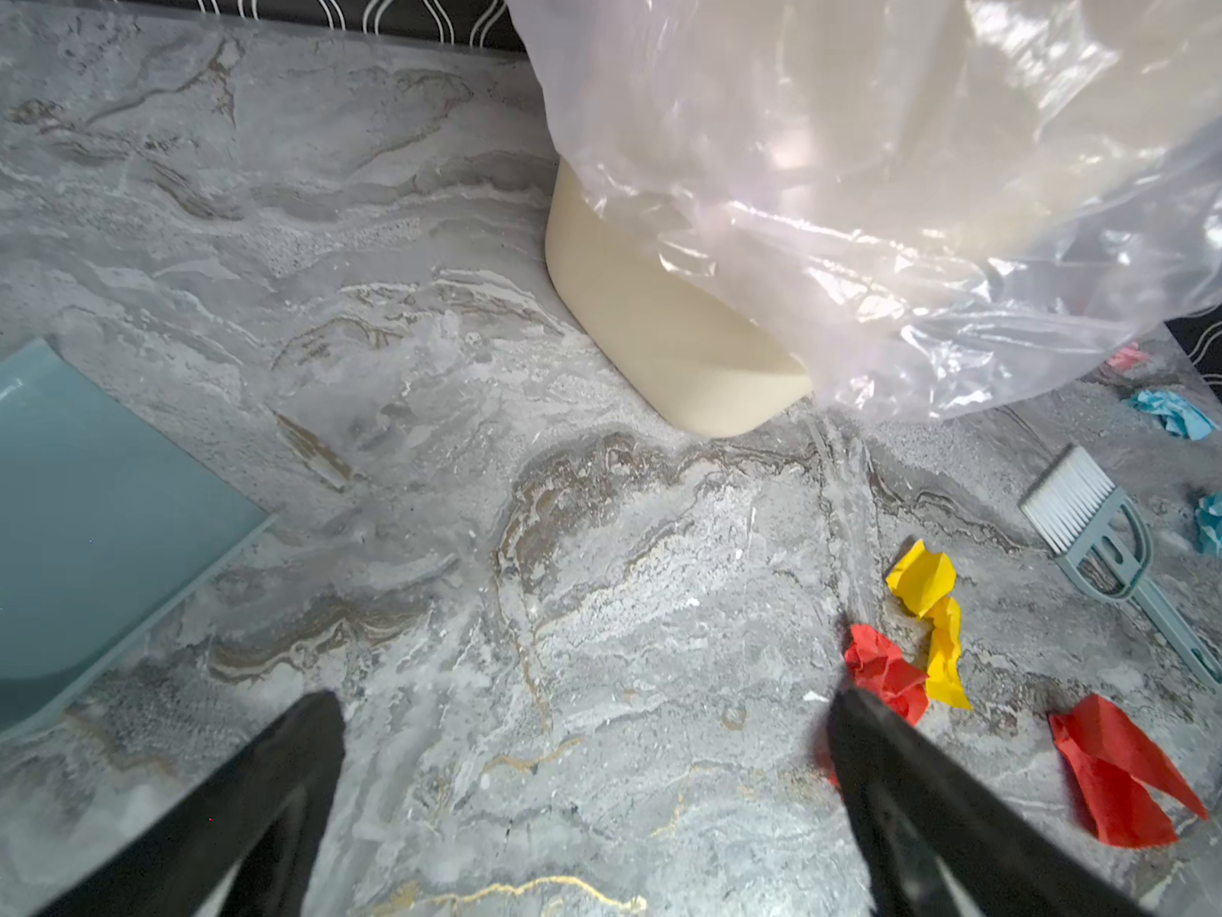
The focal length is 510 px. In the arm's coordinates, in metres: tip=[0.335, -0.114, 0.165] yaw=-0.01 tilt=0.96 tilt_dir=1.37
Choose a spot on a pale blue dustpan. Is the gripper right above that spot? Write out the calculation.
Pale blue dustpan: at (29, 524)
Where the gripper would land: (492, 718)
Gap right in the image ~ -0.193 m
Gap up in the image ~ 0.067 m
Image right, in the arm's axes = (cos(yaw), sin(yaw)) = (cos(-0.01), sin(-0.01)) = (1.000, -0.010)
Image up, in the arm's axes = (-sin(yaw), cos(yaw)) = (0.010, 1.000)
Move = gap right * image right + gap up * image up = -0.193 * (1.000, -0.010) + 0.067 * (0.010, 1.000) = (-0.192, 0.069) m
New position = tip + move = (0.335, -0.114) + (-0.192, 0.069) = (0.143, -0.045) m
Distance to move = sqrt((-0.192)**2 + 0.069**2) = 0.204 m
Lined up (within 0.02 m)? 0.204 >= 0.02, so no
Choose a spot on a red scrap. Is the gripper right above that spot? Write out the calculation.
Red scrap: at (890, 671)
Where the gripper would land: (492, 718)
Gap right in the image ~ 0.221 m
Gap up in the image ~ 0.019 m
Image right, in the arm's axes = (cos(yaw), sin(yaw)) = (cos(-0.01), sin(-0.01)) = (1.000, -0.010)
Image up, in the arm's axes = (-sin(yaw), cos(yaw)) = (0.010, 1.000)
Move = gap right * image right + gap up * image up = 0.221 * (1.000, -0.010) + 0.019 * (0.010, 1.000) = (0.221, 0.017) m
New position = tip + move = (0.335, -0.114) + (0.221, 0.017) = (0.556, -0.097) m
Distance to move = sqrt(0.221**2 + 0.017**2) = 0.222 m
Lined up (within 0.02 m)? 0.222 >= 0.02, so no
